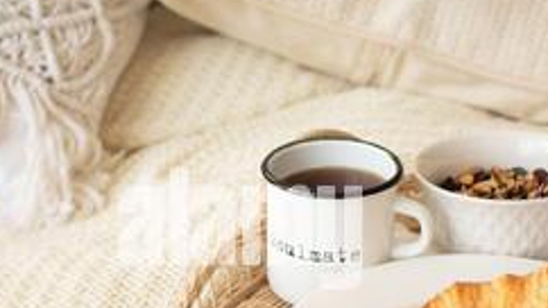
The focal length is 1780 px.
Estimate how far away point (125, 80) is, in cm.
139.8
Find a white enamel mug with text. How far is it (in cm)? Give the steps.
Location: (334, 216)
Edges: (268, 277), (395, 157)
Size in the image = sqrt((395 - 268)^2 + (277 - 157)^2) = 175 px
Actual size ≈ 11.1 cm
Depth = focal length * actual size / size in the image = 1780 * 11.1 / 175 = 112.9 cm
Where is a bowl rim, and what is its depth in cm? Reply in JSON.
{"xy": [508, 202], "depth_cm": 115.0}
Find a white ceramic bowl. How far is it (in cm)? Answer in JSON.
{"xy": [506, 216], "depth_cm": 115.9}
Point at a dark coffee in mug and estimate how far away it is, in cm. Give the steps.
Location: (331, 177)
Edges: (281, 180), (383, 180)
Size in the image = 383 - 281 = 102 px
Actual size ≈ 6.6 cm
Depth = focal length * actual size / size in the image = 1780 * 6.6 / 102 = 115.2 cm
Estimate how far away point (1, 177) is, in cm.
133.4
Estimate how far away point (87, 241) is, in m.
1.282
